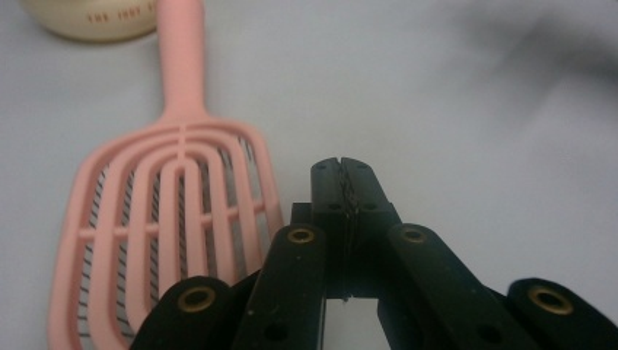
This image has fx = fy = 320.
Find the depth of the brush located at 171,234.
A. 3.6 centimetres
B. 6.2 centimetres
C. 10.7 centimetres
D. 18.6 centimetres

C

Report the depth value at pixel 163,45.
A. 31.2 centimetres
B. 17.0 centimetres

B

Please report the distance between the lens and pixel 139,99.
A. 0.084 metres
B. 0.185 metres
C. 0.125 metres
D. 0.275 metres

B

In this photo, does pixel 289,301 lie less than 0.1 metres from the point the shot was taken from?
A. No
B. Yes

B

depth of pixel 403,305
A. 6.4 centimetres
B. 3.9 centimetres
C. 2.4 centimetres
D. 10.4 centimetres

A

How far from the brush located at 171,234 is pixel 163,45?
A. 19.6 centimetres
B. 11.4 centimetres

B

